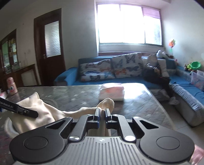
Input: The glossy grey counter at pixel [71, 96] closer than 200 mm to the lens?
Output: Nope.
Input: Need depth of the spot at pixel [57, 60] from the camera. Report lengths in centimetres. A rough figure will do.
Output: 218 cm or so.
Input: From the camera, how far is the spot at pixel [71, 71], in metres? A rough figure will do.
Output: 1.59 m.
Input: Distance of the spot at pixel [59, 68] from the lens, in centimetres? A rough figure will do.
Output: The camera is 225 cm from the spot at pixel [59, 68].
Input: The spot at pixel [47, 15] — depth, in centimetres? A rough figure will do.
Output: About 157 cm from the camera.
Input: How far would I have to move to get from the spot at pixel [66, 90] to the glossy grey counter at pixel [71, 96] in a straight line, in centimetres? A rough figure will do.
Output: roughly 9 cm
